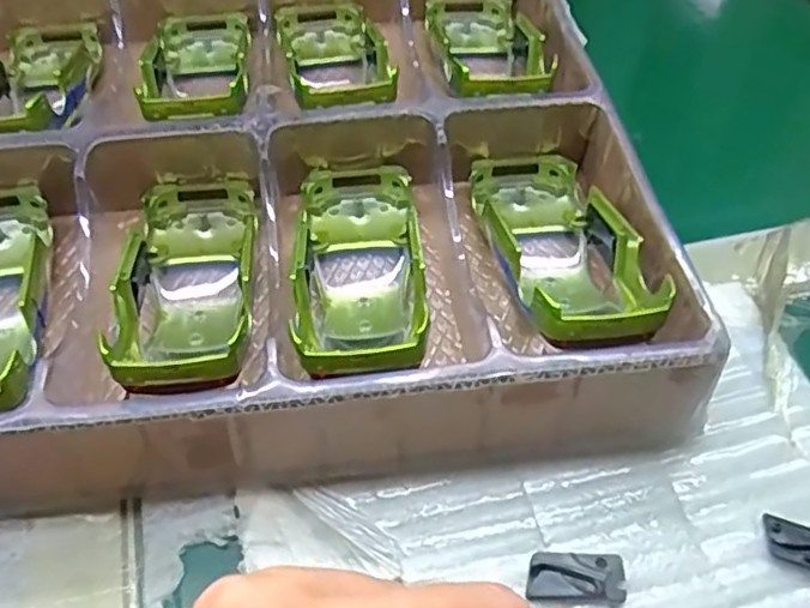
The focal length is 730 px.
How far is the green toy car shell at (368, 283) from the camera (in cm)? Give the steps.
Edges: (355, 168), (355, 374)
Physical size: about 8.9 cm
Size in pixels = 374 - 168 = 206 px
Depth = focal length * physical size / size in pixels = 730 * 8.9 / 206 = 31.5 cm
